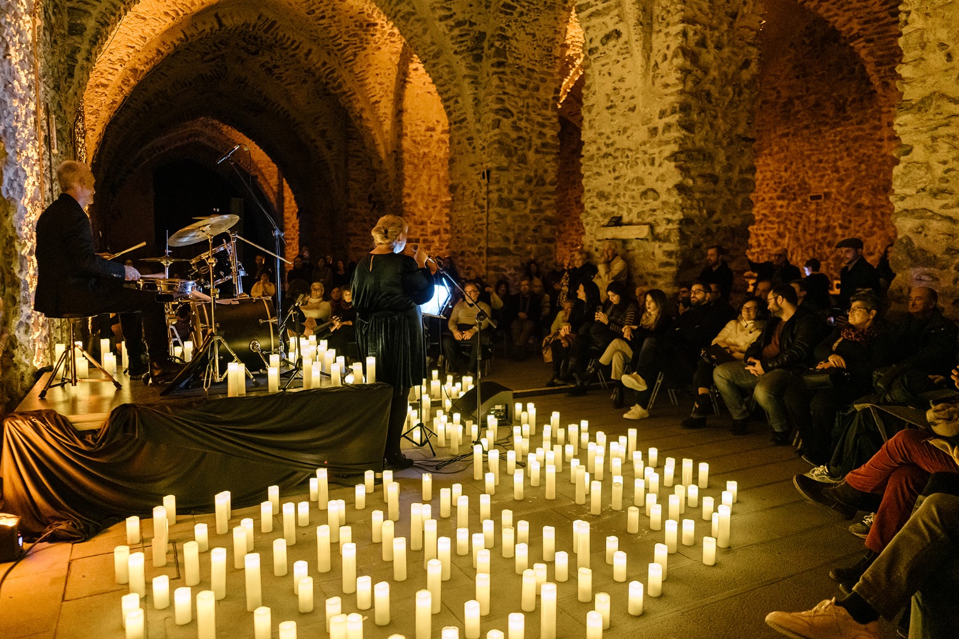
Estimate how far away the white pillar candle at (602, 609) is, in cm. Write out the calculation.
Edge pixels: (604, 592), (603, 629)
Real span ≈ 13.8 cm
Apparent span = sqrt((604 - 603)^2 + (629 - 592)^2) = 37 px
Focal length ≈ 650 px
Distance = focal length * real span / apparent span = 650 * 13.8 / 37 = 242.4 cm
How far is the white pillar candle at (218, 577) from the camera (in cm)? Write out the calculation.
Edge pixels: (218, 547), (218, 600)
Real span ≈ 22.4 cm
Apparent span = 600 - 547 = 53 px
Distance = focal length * real span / apparent span = 650 * 22.4 / 53 = 274.7 cm
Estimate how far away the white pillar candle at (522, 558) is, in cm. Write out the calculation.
Edge pixels: (521, 542), (521, 573)
Real span ≈ 14.1 cm
Apparent span = 573 - 542 = 31 px
Distance = focal length * real span / apparent span = 650 * 14.1 / 31 = 295.6 cm
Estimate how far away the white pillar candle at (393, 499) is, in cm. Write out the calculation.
Edge pixels: (393, 481), (393, 520)
Real span ≈ 22.3 cm
Apparent span = 520 - 481 = 39 px
Distance = focal length * real span / apparent span = 650 * 22.3 / 39 = 371.7 cm
